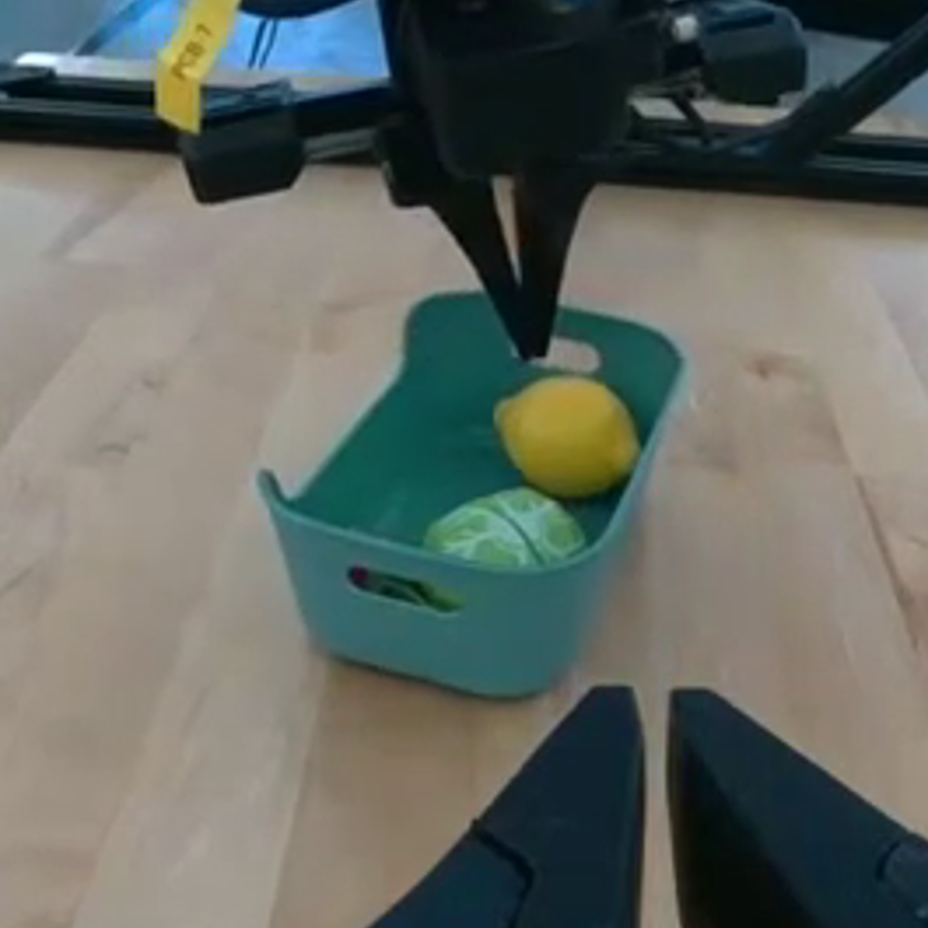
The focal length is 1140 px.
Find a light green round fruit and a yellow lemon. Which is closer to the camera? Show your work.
Light green round fruit: at (516, 534), depth ≈ 32.9 cm
Yellow lemon: at (562, 421), depth ≈ 38.8 cm
Depths: 32.9 < 38.8
Closer to the camera: light green round fruit
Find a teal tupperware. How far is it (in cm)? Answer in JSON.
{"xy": [446, 621], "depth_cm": 31.1}
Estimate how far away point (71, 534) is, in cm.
38.1
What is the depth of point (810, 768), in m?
0.087
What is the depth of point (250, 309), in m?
0.516
